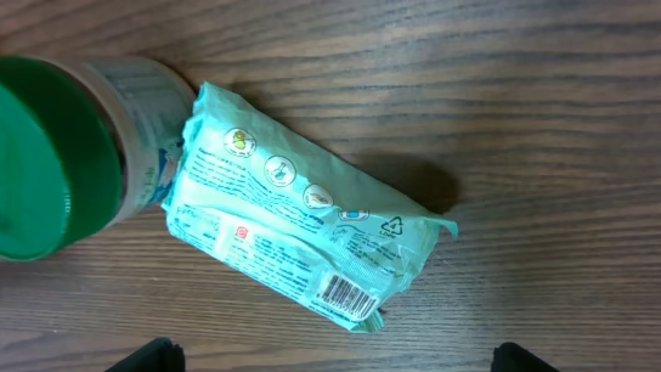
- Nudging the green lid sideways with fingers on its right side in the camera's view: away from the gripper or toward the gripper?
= away from the gripper
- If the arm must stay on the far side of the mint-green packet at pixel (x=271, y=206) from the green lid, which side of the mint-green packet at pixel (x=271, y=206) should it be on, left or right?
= right
